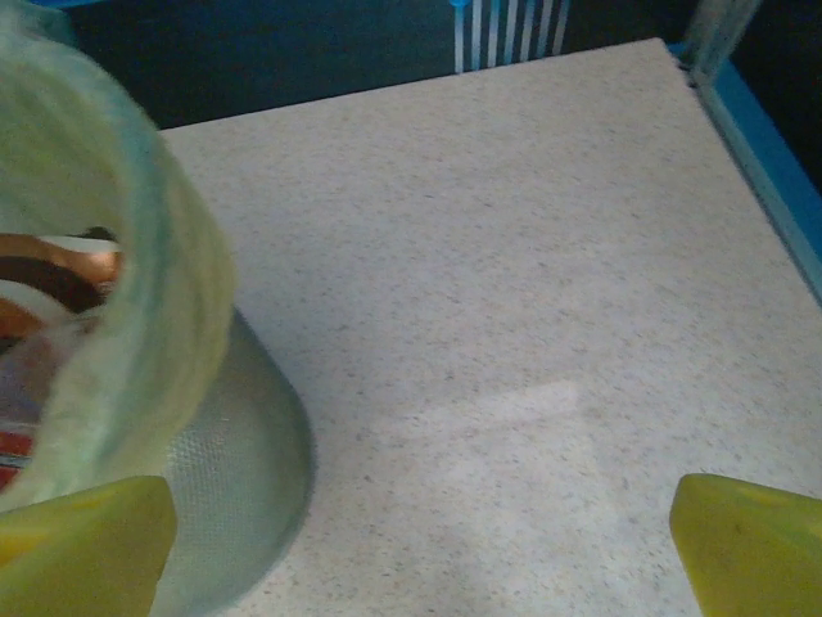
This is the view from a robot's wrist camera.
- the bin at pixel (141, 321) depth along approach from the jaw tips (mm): 49
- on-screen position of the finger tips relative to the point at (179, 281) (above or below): below
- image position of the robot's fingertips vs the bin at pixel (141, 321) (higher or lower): lower
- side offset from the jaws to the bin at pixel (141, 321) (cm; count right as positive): -7
